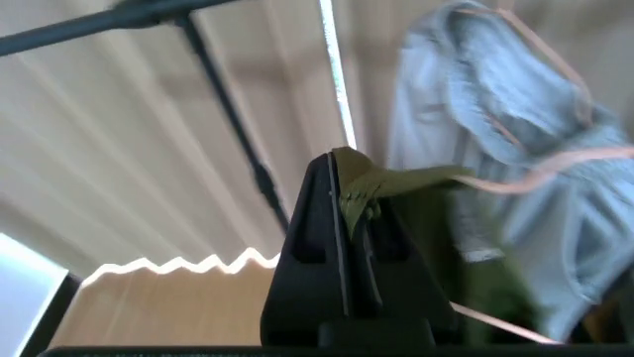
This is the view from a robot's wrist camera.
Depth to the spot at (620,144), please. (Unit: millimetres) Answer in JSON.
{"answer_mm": 244}
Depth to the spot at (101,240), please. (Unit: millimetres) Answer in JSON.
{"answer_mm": 1343}
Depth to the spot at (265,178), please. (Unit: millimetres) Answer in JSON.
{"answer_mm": 521}
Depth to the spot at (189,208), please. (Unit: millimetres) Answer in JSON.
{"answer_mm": 1130}
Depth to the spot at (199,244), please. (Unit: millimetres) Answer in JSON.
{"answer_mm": 1339}
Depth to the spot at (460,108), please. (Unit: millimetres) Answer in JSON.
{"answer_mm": 384}
